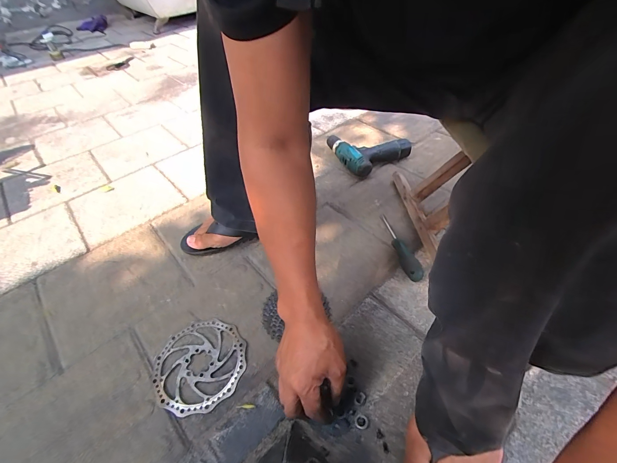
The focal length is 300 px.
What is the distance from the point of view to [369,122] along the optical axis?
3.450 feet

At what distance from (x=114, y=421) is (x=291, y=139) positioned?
1.572 ft

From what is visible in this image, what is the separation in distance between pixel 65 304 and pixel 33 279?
12.5 centimetres

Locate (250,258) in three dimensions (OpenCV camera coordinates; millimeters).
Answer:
(-124, 59, 655)

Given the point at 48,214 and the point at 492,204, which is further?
the point at 48,214

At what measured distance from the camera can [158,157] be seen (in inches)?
37.56

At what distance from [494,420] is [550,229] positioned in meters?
0.223

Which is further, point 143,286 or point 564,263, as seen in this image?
point 143,286

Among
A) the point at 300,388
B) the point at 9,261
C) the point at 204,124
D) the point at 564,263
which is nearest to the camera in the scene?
the point at 564,263

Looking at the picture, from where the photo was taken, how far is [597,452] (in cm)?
19.8

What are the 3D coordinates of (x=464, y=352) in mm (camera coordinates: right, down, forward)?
(137, 106, 266)

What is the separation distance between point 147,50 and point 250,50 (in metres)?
1.919

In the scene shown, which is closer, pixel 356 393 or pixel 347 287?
pixel 356 393

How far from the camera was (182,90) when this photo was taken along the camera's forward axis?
132.5cm

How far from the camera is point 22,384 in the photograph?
0.487 meters

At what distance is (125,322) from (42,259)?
286 millimetres

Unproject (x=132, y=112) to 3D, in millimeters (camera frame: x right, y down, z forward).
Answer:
(-697, -472, 1202)

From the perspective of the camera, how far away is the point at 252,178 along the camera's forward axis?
0.364 m

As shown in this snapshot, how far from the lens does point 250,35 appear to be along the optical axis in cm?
27.0

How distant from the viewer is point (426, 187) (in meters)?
0.707

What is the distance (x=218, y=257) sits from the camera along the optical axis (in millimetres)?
663

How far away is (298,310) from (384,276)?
0.274m

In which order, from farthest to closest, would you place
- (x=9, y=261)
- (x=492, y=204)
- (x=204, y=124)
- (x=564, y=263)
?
1. (x=9, y=261)
2. (x=204, y=124)
3. (x=492, y=204)
4. (x=564, y=263)
